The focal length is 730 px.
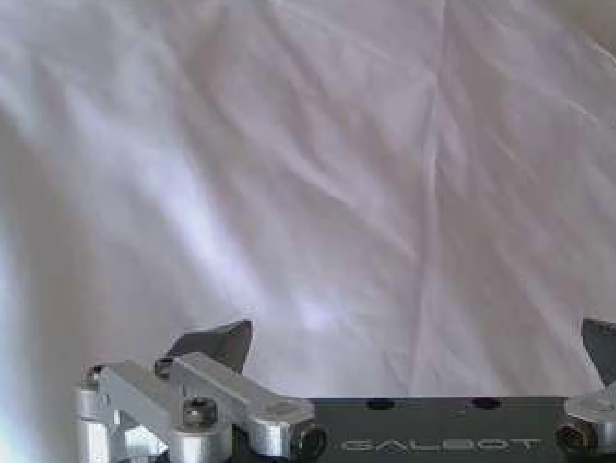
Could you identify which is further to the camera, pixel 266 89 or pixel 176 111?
pixel 266 89

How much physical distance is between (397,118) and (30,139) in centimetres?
29.8

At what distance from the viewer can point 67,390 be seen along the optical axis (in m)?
0.268

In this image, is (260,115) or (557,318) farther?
(557,318)

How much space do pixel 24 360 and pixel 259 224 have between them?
0.473ft

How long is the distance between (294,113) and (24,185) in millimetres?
204

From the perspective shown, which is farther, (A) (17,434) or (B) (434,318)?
(B) (434,318)

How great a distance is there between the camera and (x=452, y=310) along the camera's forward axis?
41.3cm

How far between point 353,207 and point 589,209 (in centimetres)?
35.3

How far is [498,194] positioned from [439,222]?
0.419 ft

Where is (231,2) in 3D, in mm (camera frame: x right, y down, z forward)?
(-58, -175, 550)

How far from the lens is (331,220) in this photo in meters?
0.416

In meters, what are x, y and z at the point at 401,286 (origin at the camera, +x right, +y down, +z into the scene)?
(0.052, 0.030, 0.405)

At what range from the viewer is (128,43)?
1.376 feet

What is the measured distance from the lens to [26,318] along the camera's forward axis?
0.906 ft

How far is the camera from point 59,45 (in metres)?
0.387

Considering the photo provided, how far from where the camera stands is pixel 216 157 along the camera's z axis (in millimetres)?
394

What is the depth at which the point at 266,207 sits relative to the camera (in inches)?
15.43

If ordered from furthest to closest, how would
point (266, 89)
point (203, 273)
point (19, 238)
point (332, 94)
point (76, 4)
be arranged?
point (332, 94) > point (266, 89) > point (76, 4) > point (203, 273) > point (19, 238)

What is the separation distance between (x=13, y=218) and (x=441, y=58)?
0.488 m

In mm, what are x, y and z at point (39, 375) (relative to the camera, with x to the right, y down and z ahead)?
(-91, 49, 265)

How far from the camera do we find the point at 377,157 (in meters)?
0.494

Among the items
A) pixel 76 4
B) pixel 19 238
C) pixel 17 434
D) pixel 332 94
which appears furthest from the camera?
pixel 332 94
